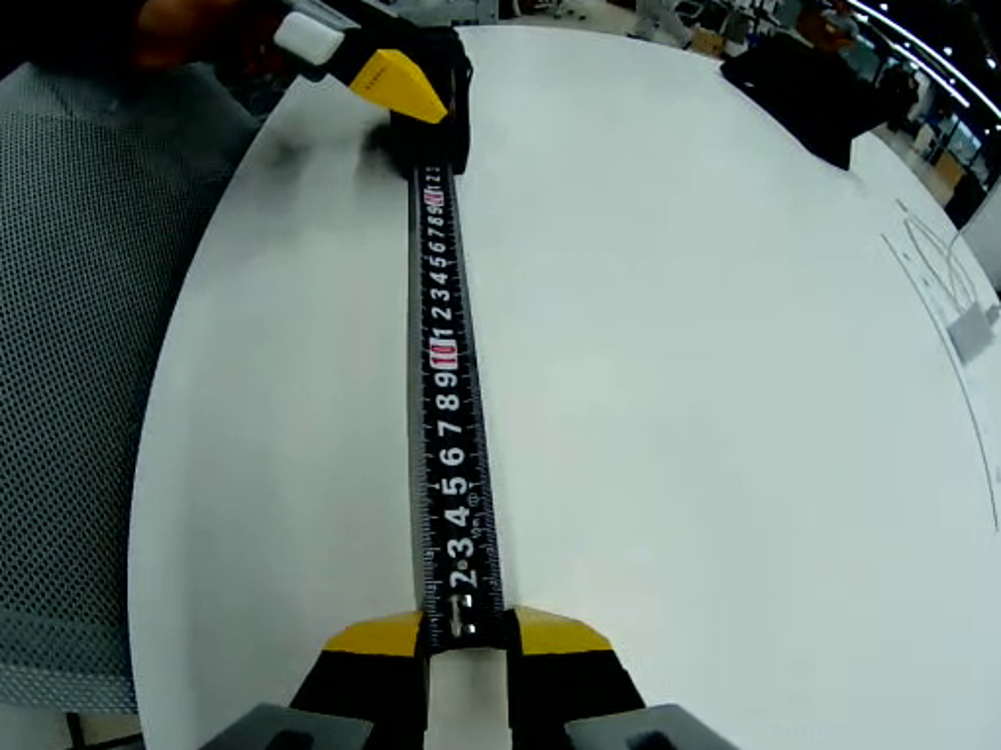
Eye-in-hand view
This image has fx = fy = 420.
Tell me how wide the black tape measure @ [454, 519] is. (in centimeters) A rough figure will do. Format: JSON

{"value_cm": 2}

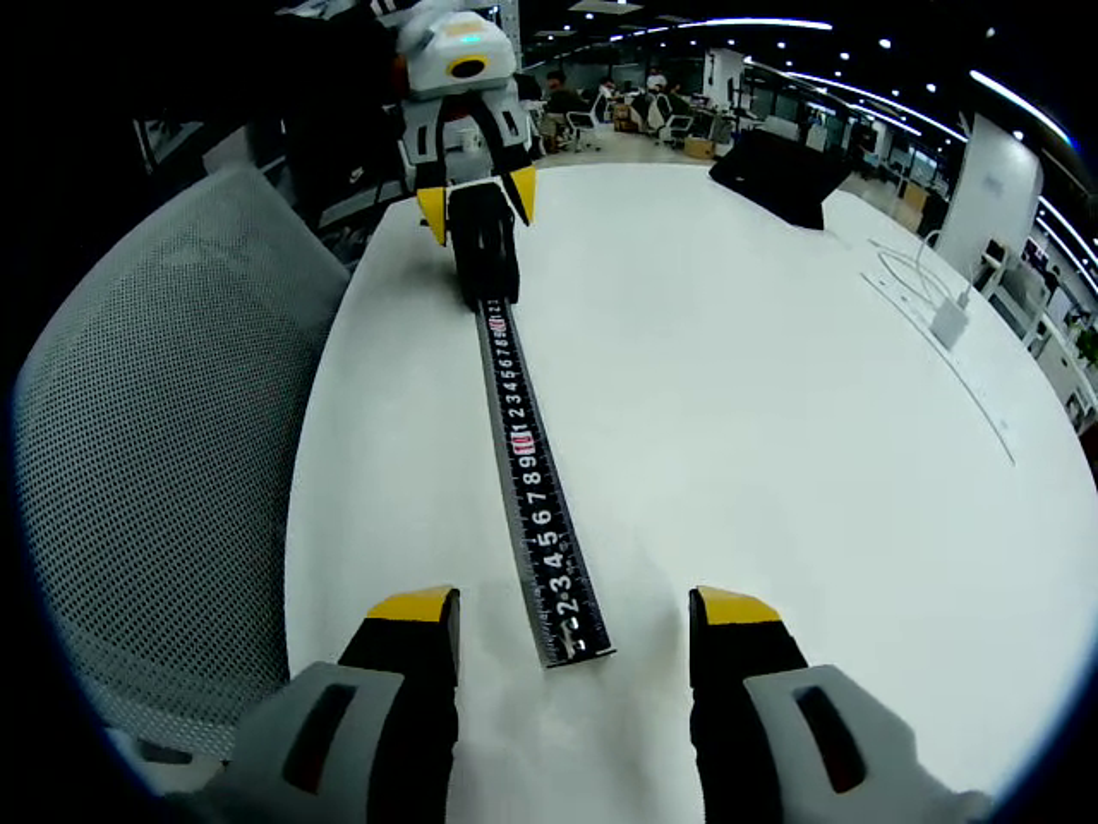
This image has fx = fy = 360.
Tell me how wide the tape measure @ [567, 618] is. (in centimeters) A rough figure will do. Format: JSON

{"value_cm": 3}

